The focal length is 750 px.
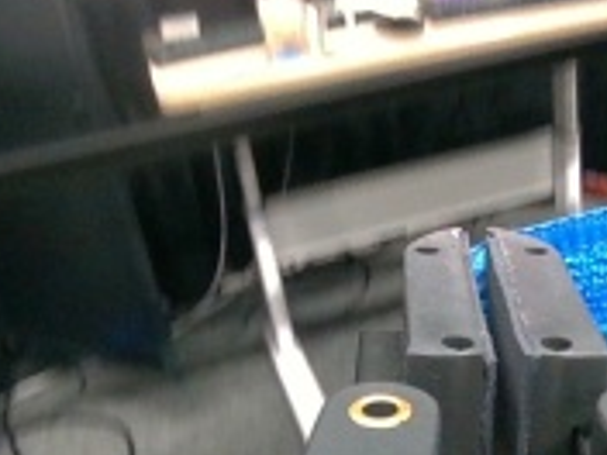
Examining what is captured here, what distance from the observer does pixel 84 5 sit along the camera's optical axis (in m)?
1.407

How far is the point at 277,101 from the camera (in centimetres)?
96.7

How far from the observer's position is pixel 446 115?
80.32 inches

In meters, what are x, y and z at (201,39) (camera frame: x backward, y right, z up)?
(-1.342, -0.171, 0.325)

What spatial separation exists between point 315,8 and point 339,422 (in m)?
1.193

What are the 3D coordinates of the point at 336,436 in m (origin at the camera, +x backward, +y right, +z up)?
(-0.066, 0.003, -0.018)

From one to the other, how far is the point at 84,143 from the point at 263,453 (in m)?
0.787

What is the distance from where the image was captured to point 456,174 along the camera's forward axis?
67.58 inches

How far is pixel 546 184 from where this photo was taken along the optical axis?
1794mm

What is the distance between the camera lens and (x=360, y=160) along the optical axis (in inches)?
79.24

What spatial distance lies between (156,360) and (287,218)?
40.0 cm

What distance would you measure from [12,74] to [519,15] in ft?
2.989

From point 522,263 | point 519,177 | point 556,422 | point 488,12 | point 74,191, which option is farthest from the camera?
point 519,177

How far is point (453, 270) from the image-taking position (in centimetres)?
9.9

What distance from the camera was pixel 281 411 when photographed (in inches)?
62.10

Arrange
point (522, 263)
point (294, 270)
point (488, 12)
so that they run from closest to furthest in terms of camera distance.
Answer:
1. point (522, 263)
2. point (488, 12)
3. point (294, 270)

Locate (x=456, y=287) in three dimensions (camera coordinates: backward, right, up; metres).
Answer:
(-0.093, 0.020, -0.008)

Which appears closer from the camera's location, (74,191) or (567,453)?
(567,453)

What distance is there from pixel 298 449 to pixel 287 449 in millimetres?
21

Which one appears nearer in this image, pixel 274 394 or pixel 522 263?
pixel 522 263

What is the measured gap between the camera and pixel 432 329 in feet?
0.273

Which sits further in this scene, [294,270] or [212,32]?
[294,270]

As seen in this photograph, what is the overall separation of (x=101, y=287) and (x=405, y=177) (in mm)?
684
